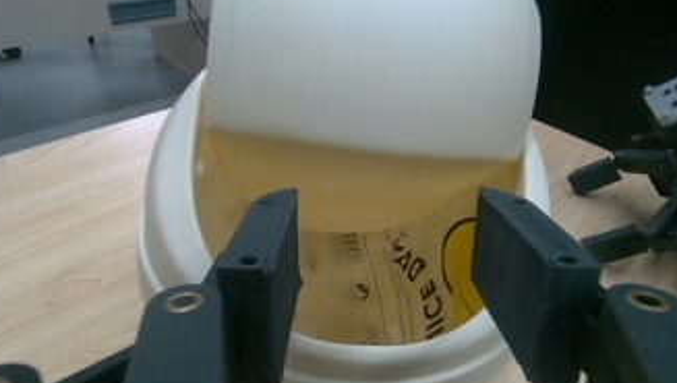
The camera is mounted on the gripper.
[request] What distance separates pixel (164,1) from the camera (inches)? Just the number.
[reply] 57.8
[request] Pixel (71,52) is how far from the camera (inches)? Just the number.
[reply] 79.8
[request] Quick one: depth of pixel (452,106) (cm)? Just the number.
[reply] 11.9
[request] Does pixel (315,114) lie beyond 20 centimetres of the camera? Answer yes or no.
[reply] no
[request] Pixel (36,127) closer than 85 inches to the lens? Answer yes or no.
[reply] yes
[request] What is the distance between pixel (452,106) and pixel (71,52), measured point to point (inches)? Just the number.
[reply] 92.5
